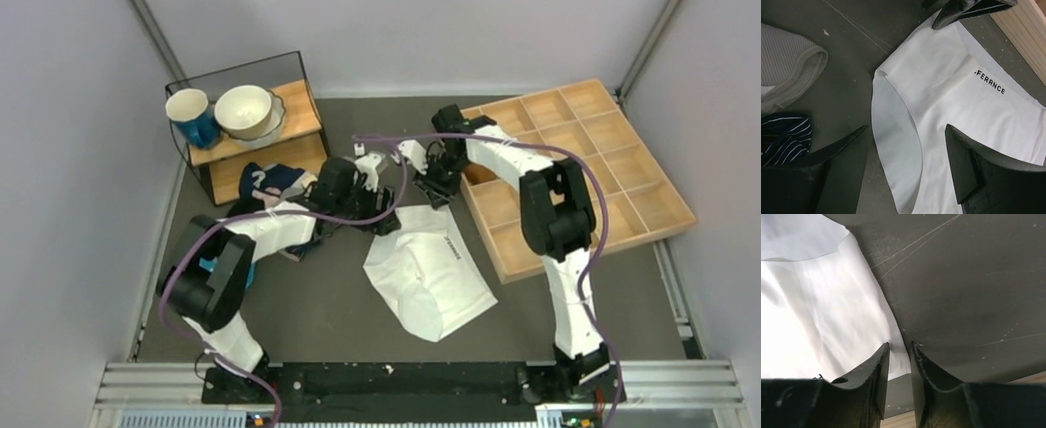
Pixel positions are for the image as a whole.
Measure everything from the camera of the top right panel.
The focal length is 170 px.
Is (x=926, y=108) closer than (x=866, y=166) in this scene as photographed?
No

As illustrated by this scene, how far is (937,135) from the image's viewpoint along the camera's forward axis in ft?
0.700

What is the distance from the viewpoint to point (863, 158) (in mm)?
129

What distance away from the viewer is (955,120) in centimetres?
22.1

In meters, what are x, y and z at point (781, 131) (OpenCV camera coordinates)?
(-0.104, 0.021, 0.145)

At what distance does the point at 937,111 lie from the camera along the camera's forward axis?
0.695 feet

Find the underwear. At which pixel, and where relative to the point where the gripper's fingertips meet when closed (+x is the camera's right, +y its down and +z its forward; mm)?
[788,139], offset (-99, 8, -5)

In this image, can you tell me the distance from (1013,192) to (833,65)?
0.170 m

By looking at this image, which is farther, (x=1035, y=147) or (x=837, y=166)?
(x=1035, y=147)

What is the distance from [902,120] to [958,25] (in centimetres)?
13.9

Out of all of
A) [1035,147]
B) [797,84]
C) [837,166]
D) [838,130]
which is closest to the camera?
[837,166]

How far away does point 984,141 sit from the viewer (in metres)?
0.239

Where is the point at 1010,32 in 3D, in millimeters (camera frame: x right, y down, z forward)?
(144, -103, 237)

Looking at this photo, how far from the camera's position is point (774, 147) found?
137 mm

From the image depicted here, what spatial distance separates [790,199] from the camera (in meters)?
0.056

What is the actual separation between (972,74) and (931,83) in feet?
0.203

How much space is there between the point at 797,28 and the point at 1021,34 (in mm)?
265

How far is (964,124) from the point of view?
227 millimetres
